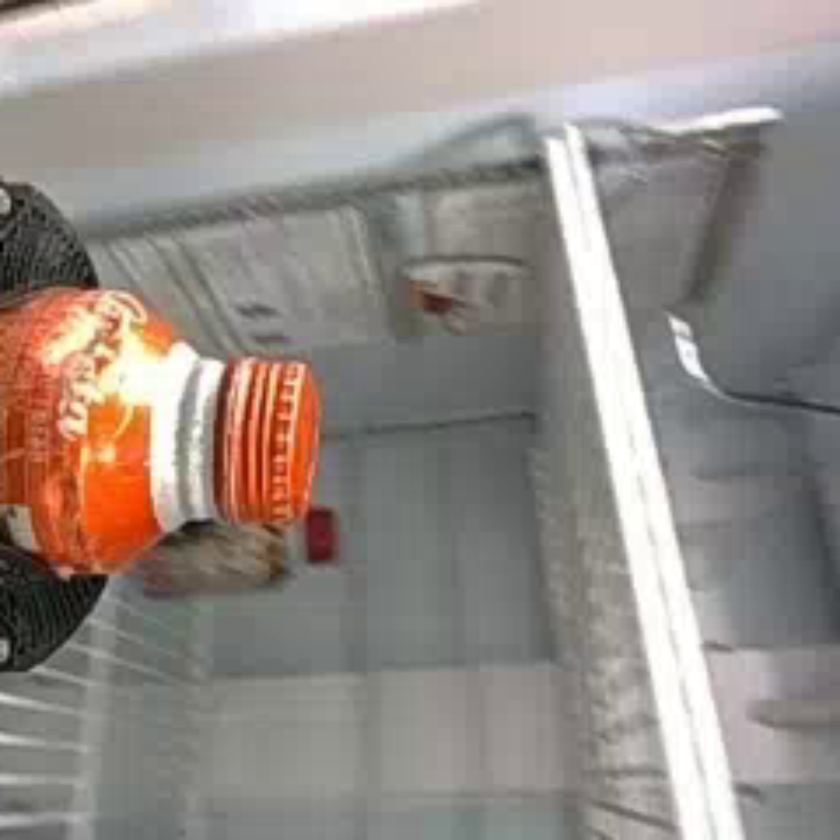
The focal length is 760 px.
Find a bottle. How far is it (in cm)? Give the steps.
Location: (29, 428)
Edges: (10, 309), (10, 544)
Apparent span = 544 - 309 = 235 px
Physical span: about 4.5 cm
Depth = focal length * physical span / apparent span = 760 * 4.5 / 235 = 14.6 cm
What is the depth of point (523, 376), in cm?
56.3
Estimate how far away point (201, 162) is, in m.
0.367
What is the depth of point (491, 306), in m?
0.477
